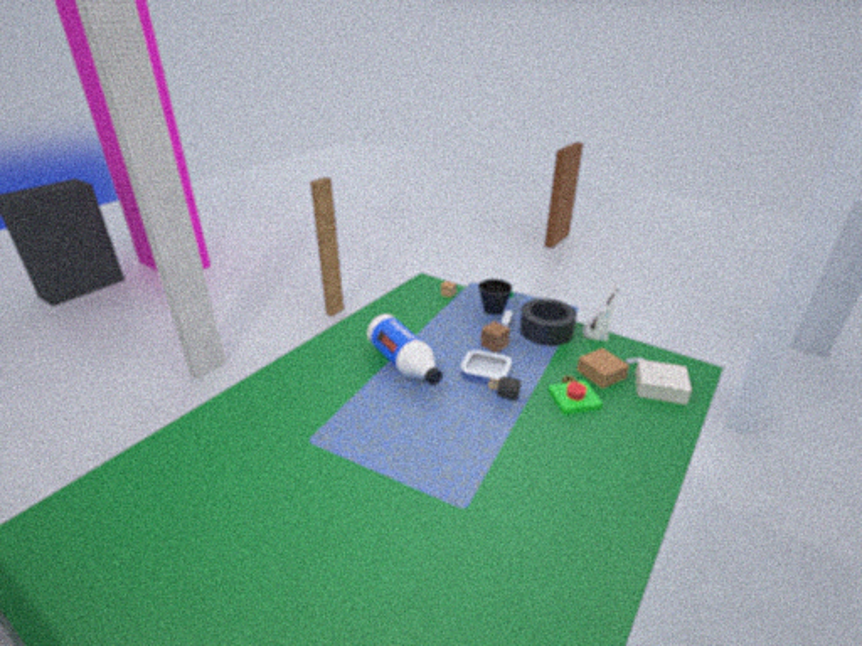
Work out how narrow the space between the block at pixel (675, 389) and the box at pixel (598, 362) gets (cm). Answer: About 1.8 centimetres.
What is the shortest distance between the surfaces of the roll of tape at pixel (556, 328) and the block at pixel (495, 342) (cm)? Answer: About 4.4 centimetres.
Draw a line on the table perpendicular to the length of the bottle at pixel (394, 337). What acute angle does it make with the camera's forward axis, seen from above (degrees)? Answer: About 56 degrees.
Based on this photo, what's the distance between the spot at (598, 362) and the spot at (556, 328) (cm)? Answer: About 11.0 centimetres.
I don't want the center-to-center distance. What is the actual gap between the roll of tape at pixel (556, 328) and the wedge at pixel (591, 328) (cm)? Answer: About 2.1 centimetres.
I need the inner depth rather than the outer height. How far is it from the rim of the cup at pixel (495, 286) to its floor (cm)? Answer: About 5.7 centimetres.
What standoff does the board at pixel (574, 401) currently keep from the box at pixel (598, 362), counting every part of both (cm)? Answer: About 2.2 centimetres.
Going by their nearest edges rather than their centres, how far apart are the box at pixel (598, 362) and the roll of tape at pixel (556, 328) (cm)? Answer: About 7.5 centimetres.
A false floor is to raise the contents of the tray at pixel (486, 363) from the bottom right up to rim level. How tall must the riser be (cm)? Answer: About 1.2 centimetres.
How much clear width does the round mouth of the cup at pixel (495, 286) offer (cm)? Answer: About 6.8 centimetres.
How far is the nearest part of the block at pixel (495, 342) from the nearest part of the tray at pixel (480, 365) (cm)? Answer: About 3.1 centimetres.
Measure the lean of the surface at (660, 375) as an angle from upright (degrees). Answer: About 89 degrees.
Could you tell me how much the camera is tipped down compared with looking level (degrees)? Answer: About 31 degrees.
